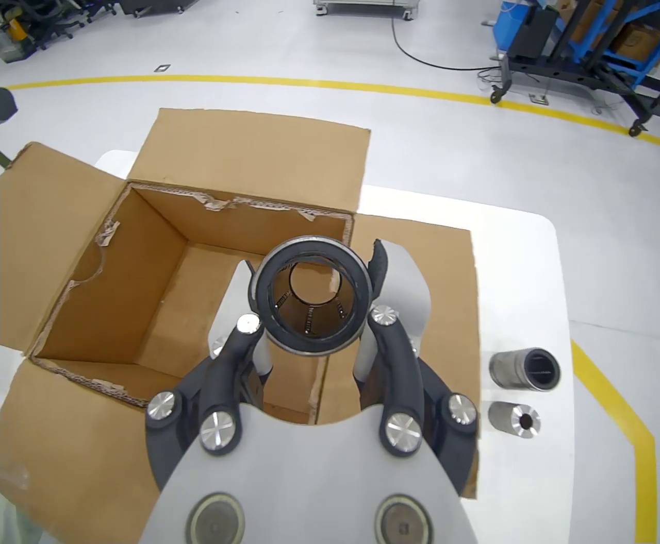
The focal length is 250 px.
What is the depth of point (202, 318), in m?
0.390
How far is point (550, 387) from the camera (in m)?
0.265
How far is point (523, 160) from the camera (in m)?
1.292
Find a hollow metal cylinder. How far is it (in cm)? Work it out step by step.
Position in the image: (532, 369)
Edges: (489, 369), (559, 369)
Span in the image = 559 - 489 = 70 px
True span ≈ 8.1 cm
Distance = focal length · true span / span in the image = 250 · 8.1 / 70 = 28.9 cm
